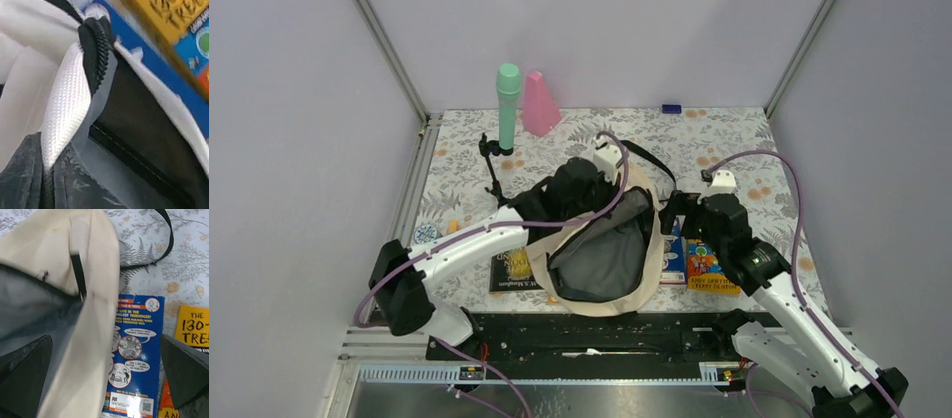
### Can you tell if the spot at pixel <84, 113> is more than 0.3 m away from the camera? True or false?
false

### Work out whether the spot at pixel <26, 28> or the spot at pixel <169, 19> is the more distant one.
spot at pixel <169, 19>

### what depth is the spot at pixel <8, 182> at
[meters] A rough figure will do. Leave out the unit.
0.10

### Is the spot at pixel <185, 8> or is the spot at pixel <8, 200> the farther one from the camera?
spot at pixel <185, 8>

### Measure the spot at pixel <8, 182> to the spot at pixel <188, 76>, straight line. [meters] A rough figure will do. Leave out the unit.
0.33

### distance camera the spot at pixel <188, 76>
[meters] A rough figure will do. Leave out the unit.
0.41

### I need the actual distance from the spot at pixel <8, 200> to the spot at pixel <84, 113>, not the on-screen one. [meters] A rough figure will do. Leave out the unit.
0.05

